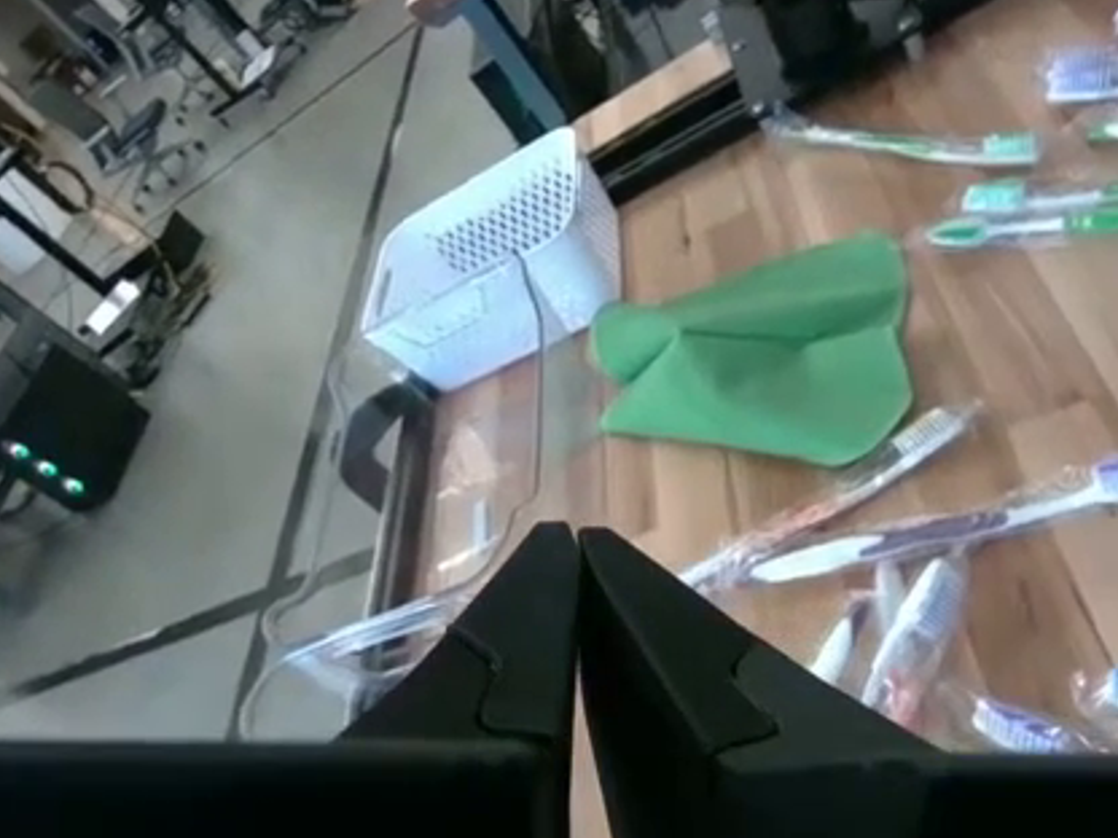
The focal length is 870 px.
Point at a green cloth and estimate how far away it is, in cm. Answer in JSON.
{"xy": [761, 369], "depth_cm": 50.0}
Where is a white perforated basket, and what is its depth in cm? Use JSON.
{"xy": [450, 318], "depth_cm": 64.6}
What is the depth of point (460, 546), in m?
0.603
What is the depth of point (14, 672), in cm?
314.5
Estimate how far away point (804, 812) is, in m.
0.045
